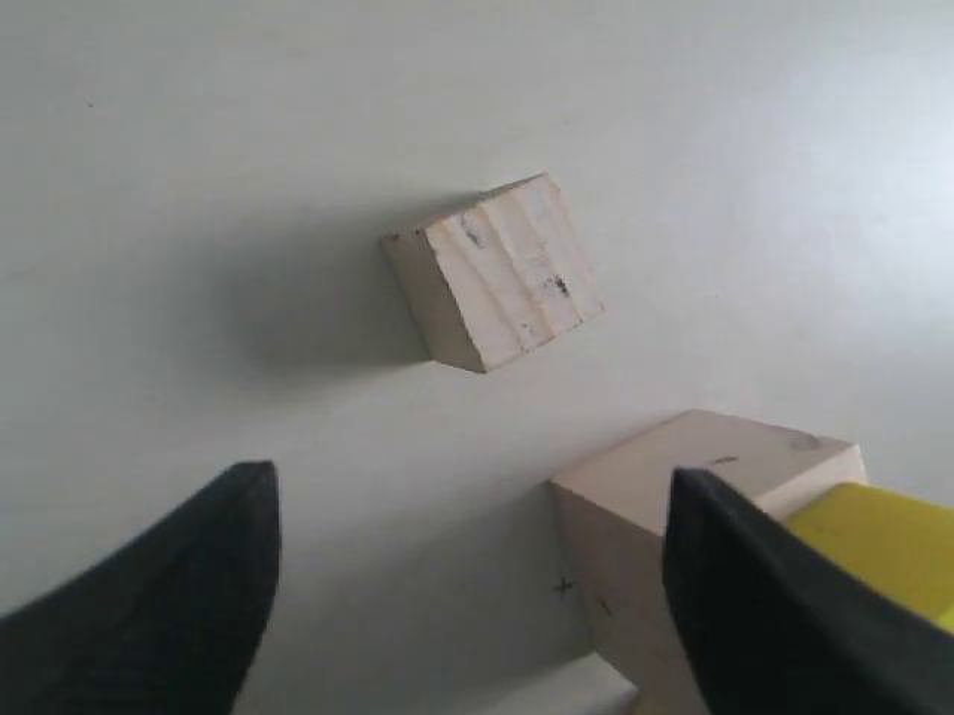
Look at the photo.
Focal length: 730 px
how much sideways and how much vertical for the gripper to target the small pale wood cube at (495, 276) Right by 5 mm and up by 6 mm.
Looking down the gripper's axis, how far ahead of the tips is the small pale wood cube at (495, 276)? Approximately 119 mm.
